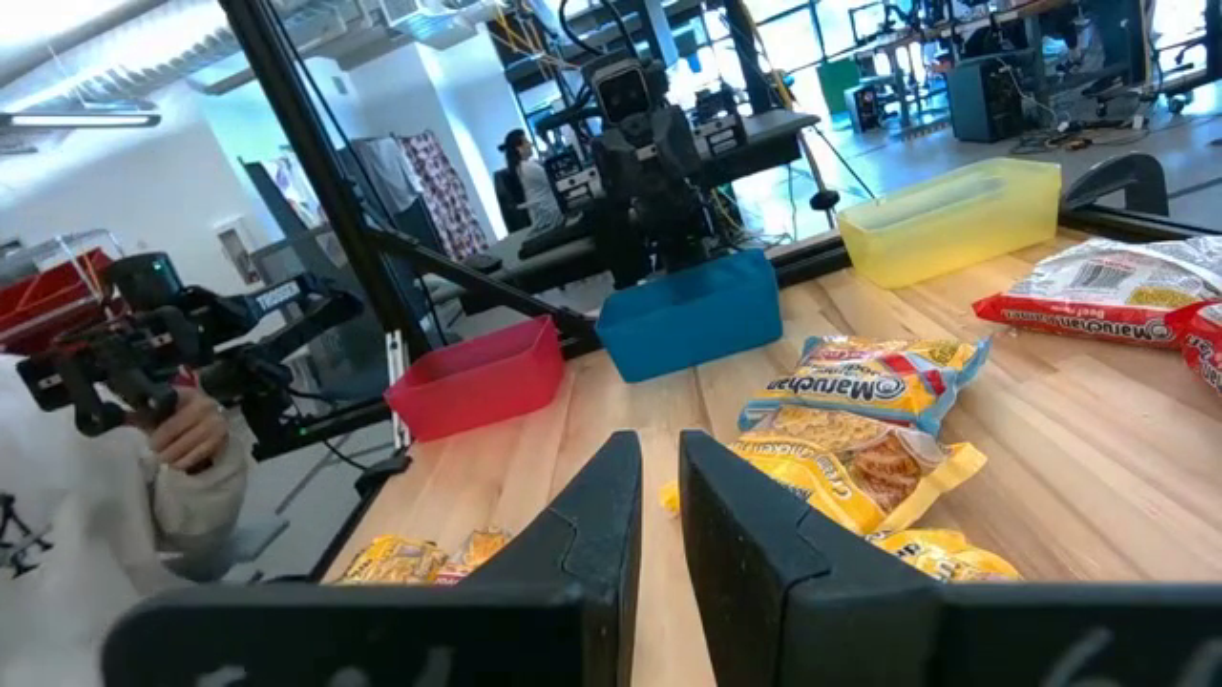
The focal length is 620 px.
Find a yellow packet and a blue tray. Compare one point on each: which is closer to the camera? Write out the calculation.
Yellow packet: pixel (867, 468), depth ≈ 32.0 cm
Blue tray: pixel (676, 323), depth ≈ 60.2 cm
Compare the depths: 32.0 < 60.2
Closer to the camera: yellow packet
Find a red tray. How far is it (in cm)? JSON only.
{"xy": [485, 380], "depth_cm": 65.2}
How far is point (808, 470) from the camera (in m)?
0.337
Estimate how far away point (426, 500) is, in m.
0.563
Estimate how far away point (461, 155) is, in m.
4.412
